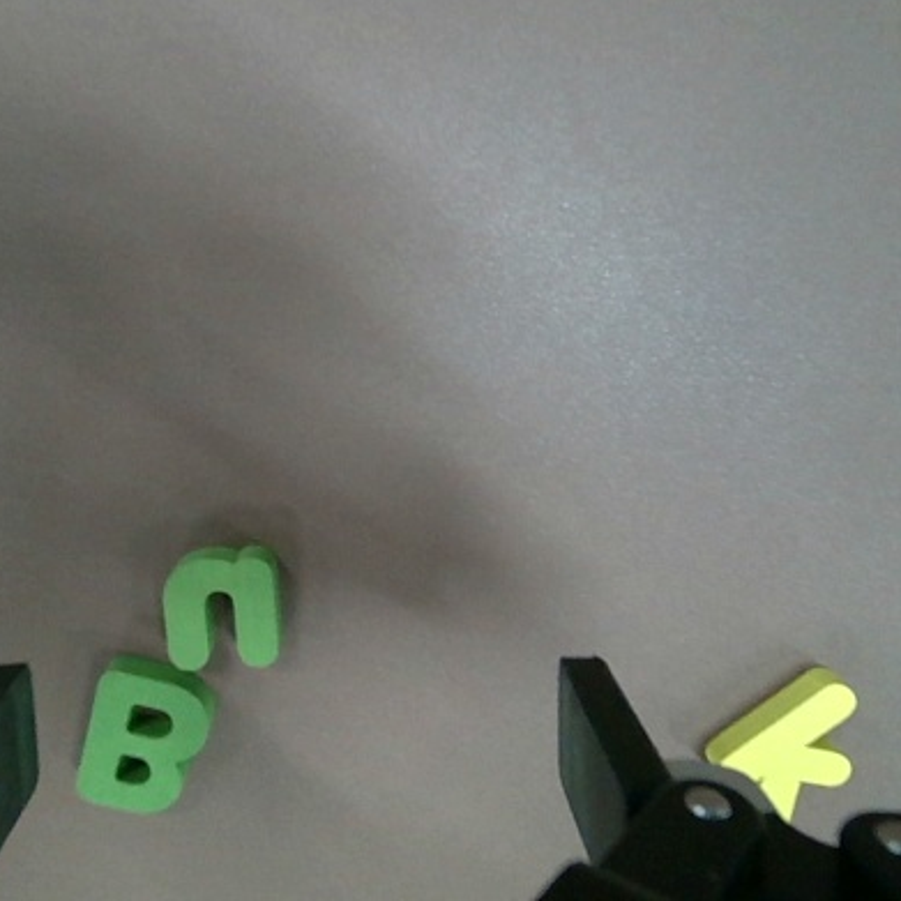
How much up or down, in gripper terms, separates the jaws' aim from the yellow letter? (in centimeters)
2.5 down
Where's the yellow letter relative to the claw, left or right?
right
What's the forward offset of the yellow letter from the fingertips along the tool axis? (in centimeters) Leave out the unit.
1.9
